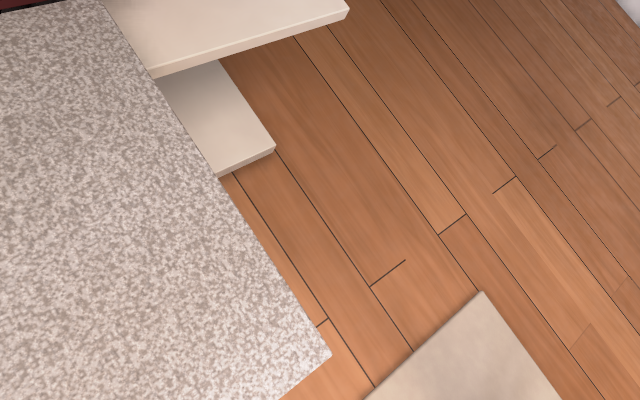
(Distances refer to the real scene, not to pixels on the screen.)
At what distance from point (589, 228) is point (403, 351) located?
800 millimetres

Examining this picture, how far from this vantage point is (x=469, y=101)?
4.775 feet

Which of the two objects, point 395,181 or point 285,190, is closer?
point 285,190

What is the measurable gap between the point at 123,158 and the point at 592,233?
142.8 cm

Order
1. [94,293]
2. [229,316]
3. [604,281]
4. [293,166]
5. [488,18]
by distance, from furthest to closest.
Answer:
[488,18]
[604,281]
[293,166]
[229,316]
[94,293]

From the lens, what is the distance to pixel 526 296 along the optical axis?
4.007 ft

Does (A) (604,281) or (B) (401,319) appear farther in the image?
(A) (604,281)

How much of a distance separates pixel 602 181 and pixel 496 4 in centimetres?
76.8

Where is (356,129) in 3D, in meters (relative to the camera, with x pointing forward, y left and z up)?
(1.243, -0.100, 0.194)

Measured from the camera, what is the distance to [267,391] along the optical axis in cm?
41.4

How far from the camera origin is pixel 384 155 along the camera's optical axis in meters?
1.242

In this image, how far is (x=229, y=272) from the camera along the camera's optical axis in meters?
0.445

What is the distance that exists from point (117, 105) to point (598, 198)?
1.522 meters

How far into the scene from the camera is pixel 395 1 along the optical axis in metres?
1.524

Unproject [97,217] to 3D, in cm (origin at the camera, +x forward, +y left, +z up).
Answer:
(42.2, 20.7, -1.6)

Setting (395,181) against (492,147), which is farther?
(492,147)

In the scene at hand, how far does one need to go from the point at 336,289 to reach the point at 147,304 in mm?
665

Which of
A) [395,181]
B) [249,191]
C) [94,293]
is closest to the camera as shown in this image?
[94,293]

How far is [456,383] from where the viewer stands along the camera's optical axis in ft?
3.382

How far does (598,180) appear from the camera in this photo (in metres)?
1.528

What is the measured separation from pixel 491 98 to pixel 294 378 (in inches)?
52.19

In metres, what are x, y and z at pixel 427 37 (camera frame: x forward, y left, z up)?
(1.509, -0.358, 0.541)

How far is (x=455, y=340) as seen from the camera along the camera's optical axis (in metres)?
1.074
